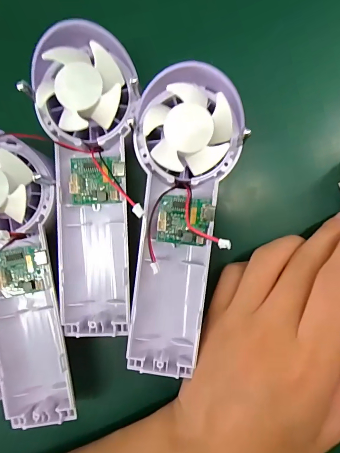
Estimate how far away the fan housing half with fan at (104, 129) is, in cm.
19.0
